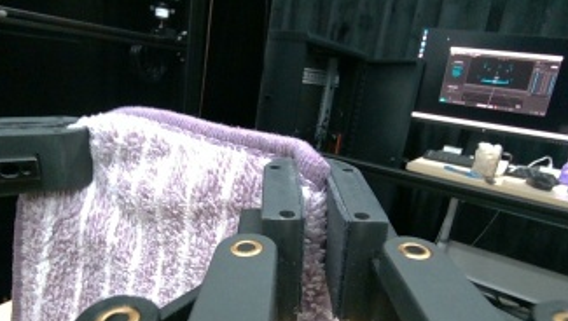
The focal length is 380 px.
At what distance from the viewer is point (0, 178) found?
0.440 feet

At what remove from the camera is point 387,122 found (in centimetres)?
176.3

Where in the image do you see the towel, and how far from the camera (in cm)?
[159, 204], 12.6 cm

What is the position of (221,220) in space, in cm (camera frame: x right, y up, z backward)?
(-1.9, -1.8, -11.3)

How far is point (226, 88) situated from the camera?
158.1 cm

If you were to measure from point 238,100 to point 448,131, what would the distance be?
3.524 ft

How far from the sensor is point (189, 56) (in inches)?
57.31

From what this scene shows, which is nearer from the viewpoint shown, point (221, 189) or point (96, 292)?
point (221, 189)

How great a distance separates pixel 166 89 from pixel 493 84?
1263 millimetres

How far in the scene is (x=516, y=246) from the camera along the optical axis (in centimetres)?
179.2

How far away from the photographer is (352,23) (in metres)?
2.19

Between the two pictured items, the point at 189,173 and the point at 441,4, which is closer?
the point at 189,173

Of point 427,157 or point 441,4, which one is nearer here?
point 427,157

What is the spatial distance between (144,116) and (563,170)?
5.004 feet

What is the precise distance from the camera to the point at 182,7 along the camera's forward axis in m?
1.42

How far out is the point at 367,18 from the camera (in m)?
2.15

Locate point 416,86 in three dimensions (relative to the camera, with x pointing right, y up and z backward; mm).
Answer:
(529, 295, -1538)

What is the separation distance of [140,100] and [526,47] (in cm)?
144.1
